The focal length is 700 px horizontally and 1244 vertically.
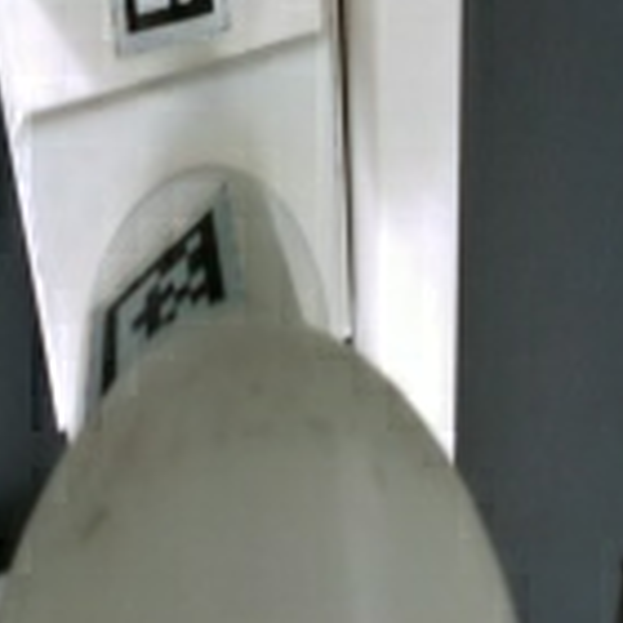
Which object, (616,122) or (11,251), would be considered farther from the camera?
(616,122)

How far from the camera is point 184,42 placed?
0.17 meters

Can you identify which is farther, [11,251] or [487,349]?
[487,349]

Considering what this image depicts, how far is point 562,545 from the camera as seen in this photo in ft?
0.86

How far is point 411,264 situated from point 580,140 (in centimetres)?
7.2

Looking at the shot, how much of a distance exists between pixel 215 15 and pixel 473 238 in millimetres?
92

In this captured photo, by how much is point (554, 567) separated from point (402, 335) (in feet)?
0.37

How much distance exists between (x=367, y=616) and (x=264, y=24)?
0.399 feet

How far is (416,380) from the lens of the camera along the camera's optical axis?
0.19 meters

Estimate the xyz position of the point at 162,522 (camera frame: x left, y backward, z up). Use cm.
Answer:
(1.4, -6.8, -1.2)

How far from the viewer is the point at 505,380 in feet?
0.78

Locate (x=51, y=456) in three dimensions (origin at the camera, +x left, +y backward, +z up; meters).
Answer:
(0.078, -0.206, -0.024)

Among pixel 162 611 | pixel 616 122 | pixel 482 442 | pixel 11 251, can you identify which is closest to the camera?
pixel 162 611

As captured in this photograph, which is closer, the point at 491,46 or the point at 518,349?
the point at 491,46

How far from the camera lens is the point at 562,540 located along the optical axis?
26.3 centimetres

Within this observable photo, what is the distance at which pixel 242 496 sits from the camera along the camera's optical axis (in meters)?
0.07

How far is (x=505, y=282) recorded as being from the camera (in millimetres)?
226

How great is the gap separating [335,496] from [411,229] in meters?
0.11

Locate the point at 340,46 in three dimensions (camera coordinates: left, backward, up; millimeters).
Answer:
(-8, -186, 40)

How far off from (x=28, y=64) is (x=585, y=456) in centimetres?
19.5

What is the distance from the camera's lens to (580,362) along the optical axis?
0.794 ft

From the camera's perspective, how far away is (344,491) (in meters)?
0.07

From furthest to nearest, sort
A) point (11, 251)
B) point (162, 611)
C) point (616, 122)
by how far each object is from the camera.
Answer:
point (616, 122), point (11, 251), point (162, 611)
